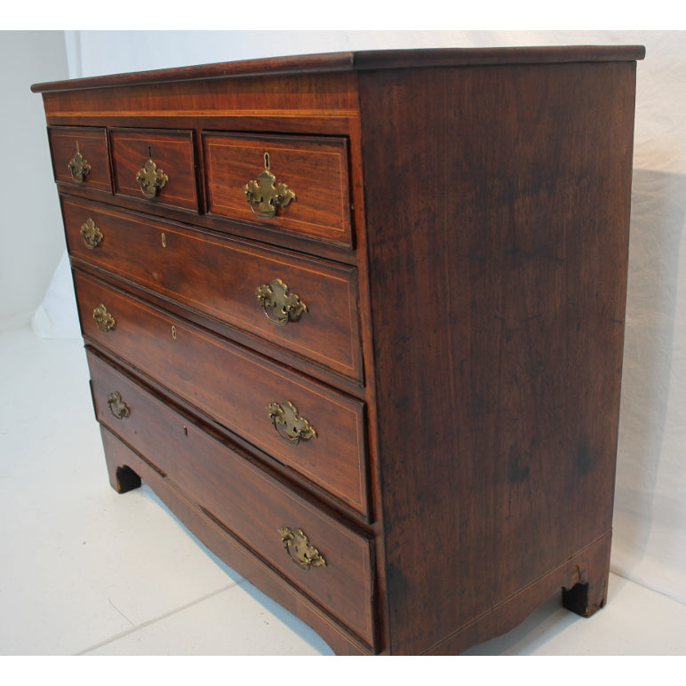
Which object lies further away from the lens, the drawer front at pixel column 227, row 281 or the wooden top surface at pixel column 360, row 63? drawer front
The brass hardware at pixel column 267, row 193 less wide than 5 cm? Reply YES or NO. NO
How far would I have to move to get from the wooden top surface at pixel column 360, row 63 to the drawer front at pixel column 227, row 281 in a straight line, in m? 0.548
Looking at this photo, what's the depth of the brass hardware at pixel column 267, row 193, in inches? 74.1
